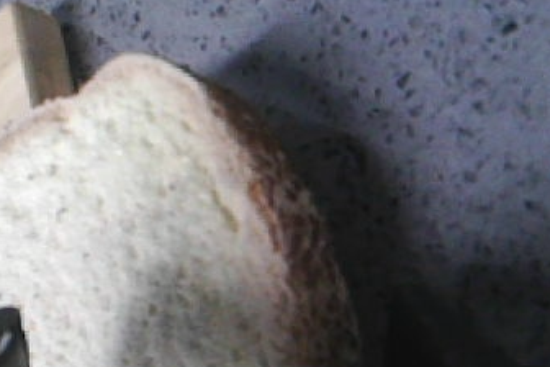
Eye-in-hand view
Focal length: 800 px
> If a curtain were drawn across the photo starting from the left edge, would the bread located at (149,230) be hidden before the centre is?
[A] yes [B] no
[A] yes
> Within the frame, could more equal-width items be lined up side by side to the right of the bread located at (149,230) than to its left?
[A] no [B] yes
[B] yes
